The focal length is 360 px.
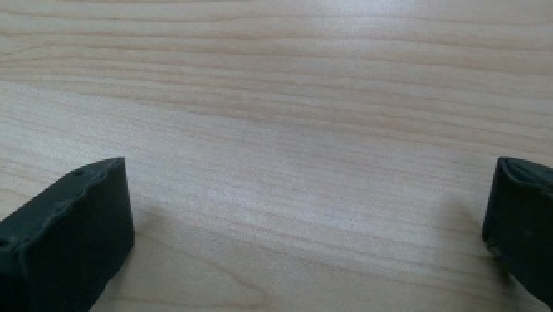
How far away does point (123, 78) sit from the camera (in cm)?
11.7

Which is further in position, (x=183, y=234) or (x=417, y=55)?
(x=417, y=55)

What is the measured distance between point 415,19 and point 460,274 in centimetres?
8.6

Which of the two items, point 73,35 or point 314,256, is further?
point 73,35

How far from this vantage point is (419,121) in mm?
107

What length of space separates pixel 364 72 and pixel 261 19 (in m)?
0.042

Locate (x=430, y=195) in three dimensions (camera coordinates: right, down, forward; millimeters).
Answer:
(42, 10, 97)

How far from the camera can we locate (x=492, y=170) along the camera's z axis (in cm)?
10.0

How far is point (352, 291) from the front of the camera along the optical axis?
8.7 cm

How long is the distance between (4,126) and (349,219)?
10.7 cm

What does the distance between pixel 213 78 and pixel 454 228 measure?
0.081 metres

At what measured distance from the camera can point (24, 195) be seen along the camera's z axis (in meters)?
0.099

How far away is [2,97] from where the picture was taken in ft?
0.377

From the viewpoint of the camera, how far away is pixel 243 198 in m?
0.098

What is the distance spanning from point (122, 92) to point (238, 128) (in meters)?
0.041

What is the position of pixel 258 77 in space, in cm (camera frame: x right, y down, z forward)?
(-0.6, -2.5, 11.5)

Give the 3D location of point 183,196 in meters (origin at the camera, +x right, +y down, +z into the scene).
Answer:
(-0.025, 0.011, 0.099)

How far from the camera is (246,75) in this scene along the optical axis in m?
0.116

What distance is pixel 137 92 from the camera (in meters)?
0.114

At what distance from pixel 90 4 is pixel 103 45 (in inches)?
0.90
